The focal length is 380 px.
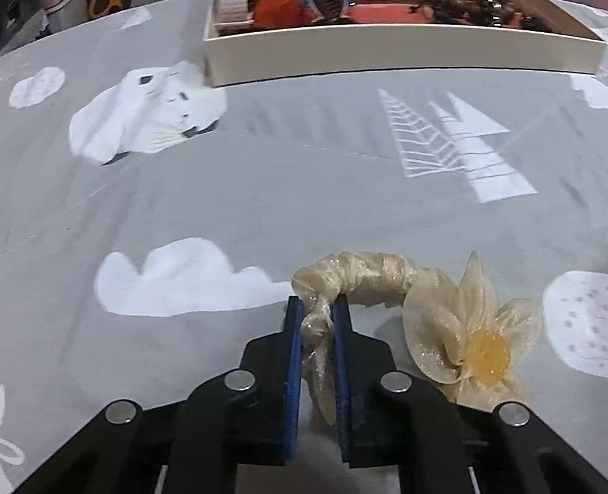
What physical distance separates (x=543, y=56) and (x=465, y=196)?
0.580 ft

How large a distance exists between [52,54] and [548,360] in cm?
44.8

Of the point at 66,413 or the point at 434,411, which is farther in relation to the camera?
the point at 66,413

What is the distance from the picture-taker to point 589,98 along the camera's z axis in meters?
0.22

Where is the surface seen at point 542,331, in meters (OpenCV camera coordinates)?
(0.094, 0.036, 0.128)

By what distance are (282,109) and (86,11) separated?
3099 mm

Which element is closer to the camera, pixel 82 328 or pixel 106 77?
pixel 82 328

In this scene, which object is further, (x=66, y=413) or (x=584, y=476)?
(x=66, y=413)

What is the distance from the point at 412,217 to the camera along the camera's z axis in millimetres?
164

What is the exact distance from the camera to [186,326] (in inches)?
5.42

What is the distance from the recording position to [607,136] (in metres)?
0.20

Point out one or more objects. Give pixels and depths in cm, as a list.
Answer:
- cream jewelry tray [398, 52]: 22.6 cm
- cream flower scrunchie [472, 339]: 10.5 cm
- grey cloth [255, 165]: 18.6 cm

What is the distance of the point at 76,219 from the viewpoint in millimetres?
169

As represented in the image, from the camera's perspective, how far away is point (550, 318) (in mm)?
131

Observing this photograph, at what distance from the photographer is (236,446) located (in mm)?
66

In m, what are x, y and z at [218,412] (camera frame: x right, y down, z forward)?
(-0.016, 0.032, 0.068)

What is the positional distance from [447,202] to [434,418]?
0.12 metres

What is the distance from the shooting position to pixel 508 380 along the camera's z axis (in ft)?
0.33
